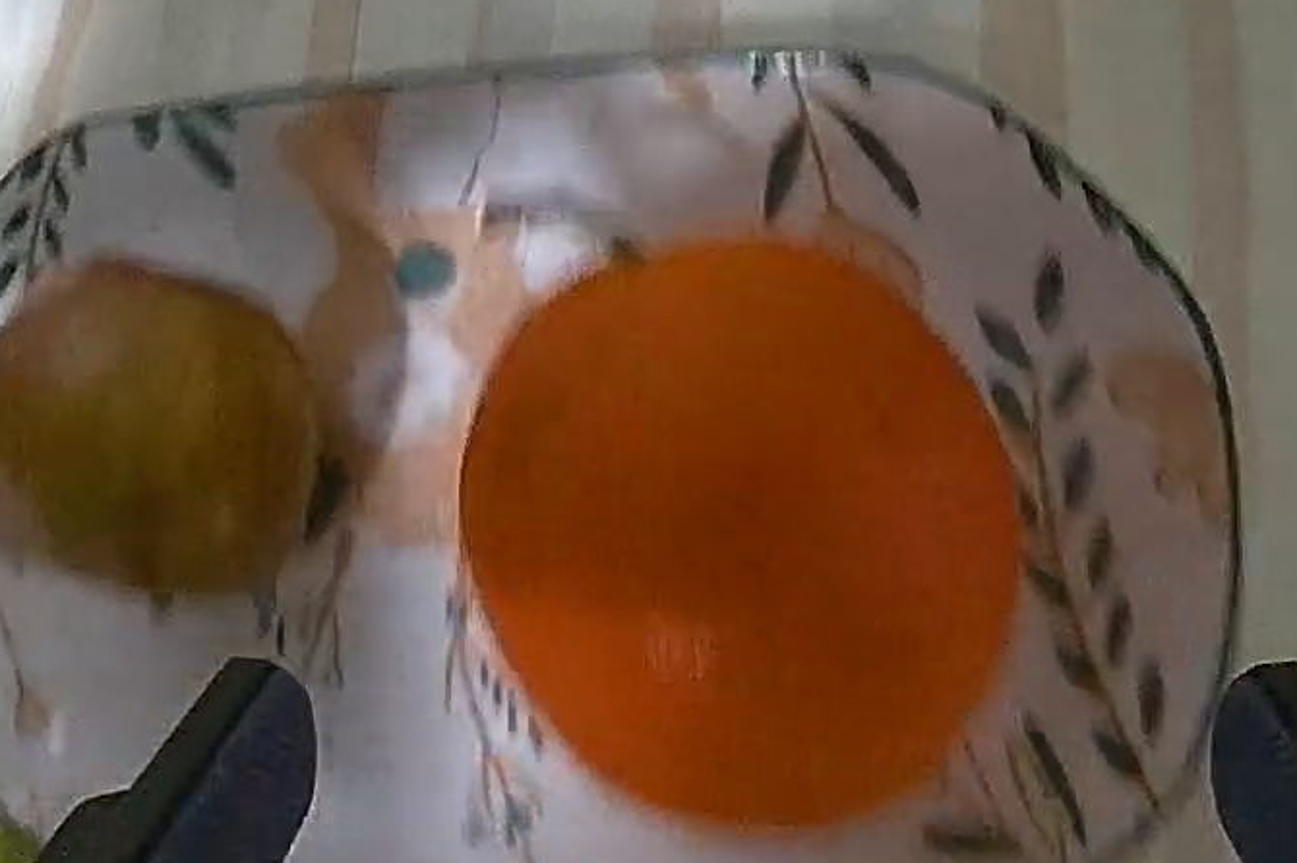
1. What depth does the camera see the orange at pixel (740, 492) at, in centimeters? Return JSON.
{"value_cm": 13.4}
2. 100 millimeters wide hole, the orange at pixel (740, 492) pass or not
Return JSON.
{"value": true}
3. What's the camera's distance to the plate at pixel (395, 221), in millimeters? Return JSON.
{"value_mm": 220}
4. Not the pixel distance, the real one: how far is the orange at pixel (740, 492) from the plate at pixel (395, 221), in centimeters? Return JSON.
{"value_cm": 11.6}
